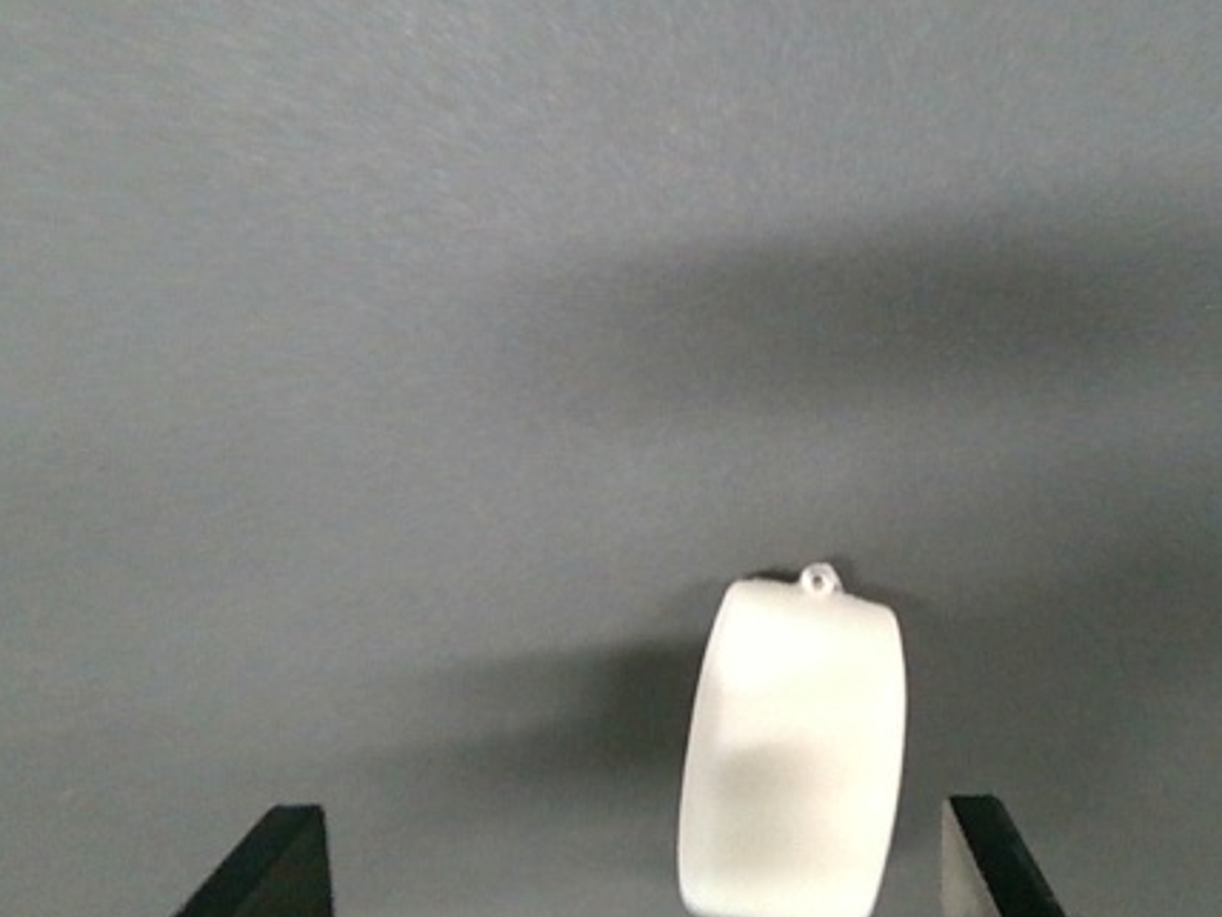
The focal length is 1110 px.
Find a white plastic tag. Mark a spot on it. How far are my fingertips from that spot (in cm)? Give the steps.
Where the fingertips would meet: pixel (641, 876), depth ~ 16.4 cm
White plastic tag: pixel (786, 758), depth ~ 19.3 cm
Forward = object depth - fingertip depth = 19.3 - 16.4 = 2.9 cm
Right of the fingertips ~ 2.3 cm
Down from the fingertips ~ -1.0 cm
Straight-line distance = sqrt(forward**2 + right**2 + down**2) = sqrt(2.9**2 + 2.3**2 + (-1.0)**2) = 3.8 cm
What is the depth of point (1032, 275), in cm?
19.8
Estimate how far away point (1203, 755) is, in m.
0.224
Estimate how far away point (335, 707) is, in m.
0.225
